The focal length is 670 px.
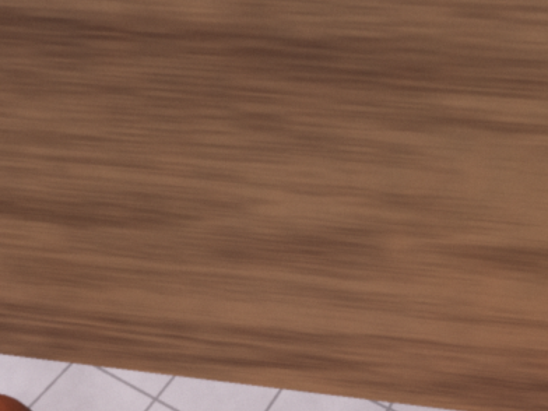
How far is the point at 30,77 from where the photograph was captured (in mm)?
247

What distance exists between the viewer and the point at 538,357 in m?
0.302

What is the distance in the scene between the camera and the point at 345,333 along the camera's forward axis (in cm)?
31.6

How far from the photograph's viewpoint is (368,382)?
0.341m

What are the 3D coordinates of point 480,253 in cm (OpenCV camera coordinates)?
(8.3, 1.9, 26.5)

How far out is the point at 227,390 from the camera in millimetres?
362

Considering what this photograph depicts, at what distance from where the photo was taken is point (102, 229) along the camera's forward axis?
0.297 m

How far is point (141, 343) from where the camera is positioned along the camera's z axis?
13.92 inches

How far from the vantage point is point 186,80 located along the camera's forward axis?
234 millimetres

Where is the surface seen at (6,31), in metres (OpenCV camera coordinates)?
(-0.091, -0.059, 0.235)

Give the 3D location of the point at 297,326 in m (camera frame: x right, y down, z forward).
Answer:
(0.011, 0.058, 0.319)

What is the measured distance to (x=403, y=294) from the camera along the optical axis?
29.0 centimetres
